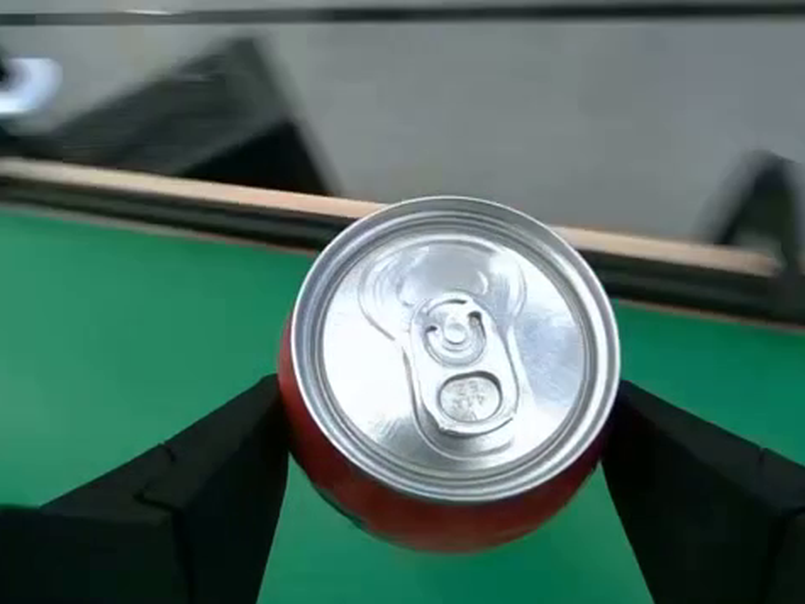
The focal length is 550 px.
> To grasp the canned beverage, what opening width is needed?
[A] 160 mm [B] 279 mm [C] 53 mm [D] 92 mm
[C] 53 mm
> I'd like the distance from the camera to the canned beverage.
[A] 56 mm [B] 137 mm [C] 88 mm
[C] 88 mm
